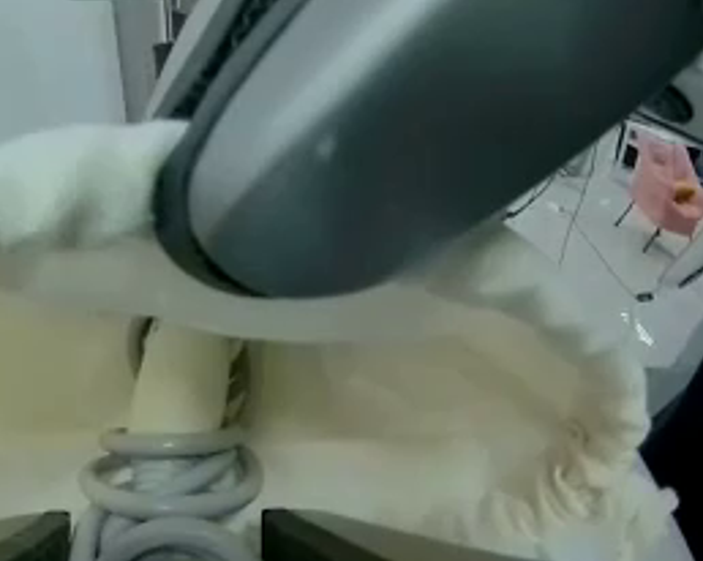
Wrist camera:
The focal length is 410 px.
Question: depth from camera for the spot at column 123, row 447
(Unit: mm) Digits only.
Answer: 63

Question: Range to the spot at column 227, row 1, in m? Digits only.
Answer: 0.076

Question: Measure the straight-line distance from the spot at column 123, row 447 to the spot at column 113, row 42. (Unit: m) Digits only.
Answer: 1.052

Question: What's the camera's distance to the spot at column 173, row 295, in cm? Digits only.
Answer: 5.9

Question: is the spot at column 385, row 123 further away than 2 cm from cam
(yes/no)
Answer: yes

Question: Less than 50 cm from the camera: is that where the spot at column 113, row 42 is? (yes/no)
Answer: no

